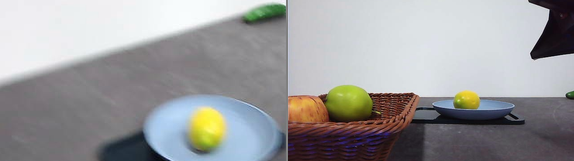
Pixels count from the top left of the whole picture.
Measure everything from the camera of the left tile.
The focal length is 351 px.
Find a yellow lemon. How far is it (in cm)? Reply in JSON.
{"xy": [207, 128], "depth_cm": 51.3}
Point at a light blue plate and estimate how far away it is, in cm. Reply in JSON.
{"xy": [253, 140], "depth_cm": 55.7}
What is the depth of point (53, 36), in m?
0.80
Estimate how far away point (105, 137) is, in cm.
60.2
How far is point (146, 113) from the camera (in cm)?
66.7
